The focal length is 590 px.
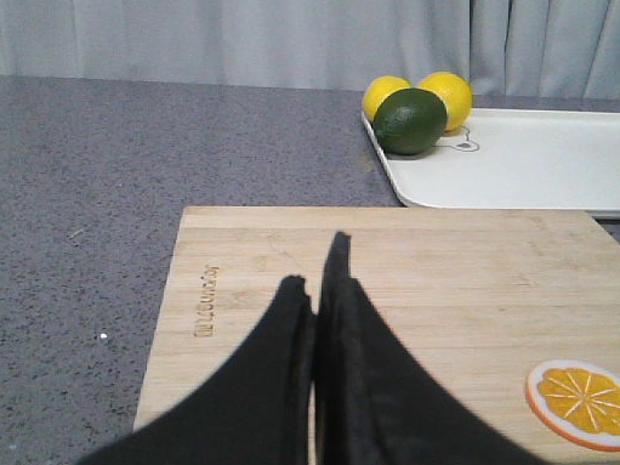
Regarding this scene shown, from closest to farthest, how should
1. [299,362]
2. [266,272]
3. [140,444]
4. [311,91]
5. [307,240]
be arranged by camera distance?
[140,444] → [299,362] → [266,272] → [307,240] → [311,91]

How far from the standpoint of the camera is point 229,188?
0.53 metres

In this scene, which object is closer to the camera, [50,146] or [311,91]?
[50,146]

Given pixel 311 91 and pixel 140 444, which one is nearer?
pixel 140 444

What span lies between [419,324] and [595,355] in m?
0.10

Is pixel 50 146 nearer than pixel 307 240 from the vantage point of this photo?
No

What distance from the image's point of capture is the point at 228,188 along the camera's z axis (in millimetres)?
532

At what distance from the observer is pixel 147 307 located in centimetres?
38.1

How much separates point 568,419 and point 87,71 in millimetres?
712

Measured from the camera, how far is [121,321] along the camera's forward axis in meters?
0.37

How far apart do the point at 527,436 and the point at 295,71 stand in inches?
24.37

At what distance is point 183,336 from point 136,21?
1.813 ft

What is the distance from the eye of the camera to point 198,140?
62.8cm

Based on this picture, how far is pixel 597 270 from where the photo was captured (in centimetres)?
41.9

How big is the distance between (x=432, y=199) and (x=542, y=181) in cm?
13.2

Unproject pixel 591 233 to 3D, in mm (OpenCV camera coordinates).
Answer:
(220, 1, 464)

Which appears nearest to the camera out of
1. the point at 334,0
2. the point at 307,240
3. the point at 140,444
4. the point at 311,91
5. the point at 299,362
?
the point at 140,444

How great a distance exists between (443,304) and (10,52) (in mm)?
668

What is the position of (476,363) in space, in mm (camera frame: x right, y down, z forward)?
(90, 71, 328)

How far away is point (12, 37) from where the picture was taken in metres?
0.75

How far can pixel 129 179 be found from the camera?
53.8 centimetres

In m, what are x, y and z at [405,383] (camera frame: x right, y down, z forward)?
(0.013, 0.020, 0.082)

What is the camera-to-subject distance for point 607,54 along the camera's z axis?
82.3cm
